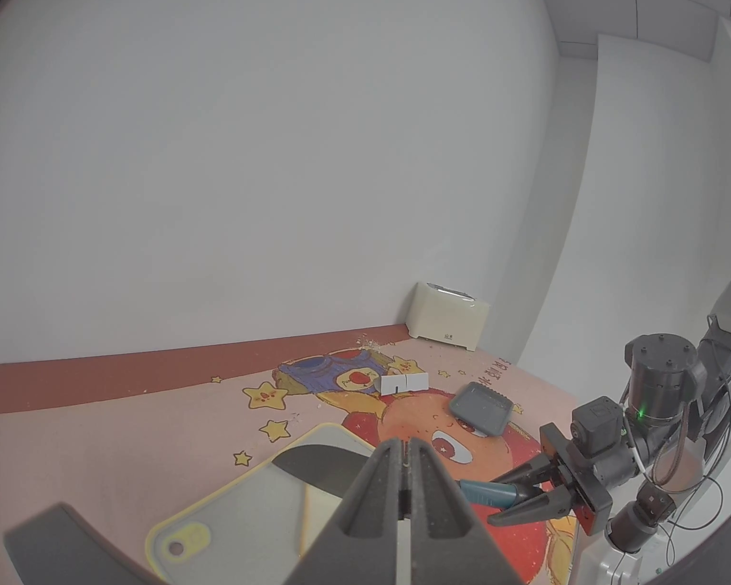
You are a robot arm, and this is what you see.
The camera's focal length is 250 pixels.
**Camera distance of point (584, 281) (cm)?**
94.8 cm.

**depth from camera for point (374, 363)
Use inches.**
19.8 in.

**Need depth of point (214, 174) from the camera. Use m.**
0.330 m.

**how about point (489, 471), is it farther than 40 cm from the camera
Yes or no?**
No.

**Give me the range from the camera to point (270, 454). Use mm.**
227 mm.

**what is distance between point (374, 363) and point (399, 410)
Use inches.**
5.9 in.

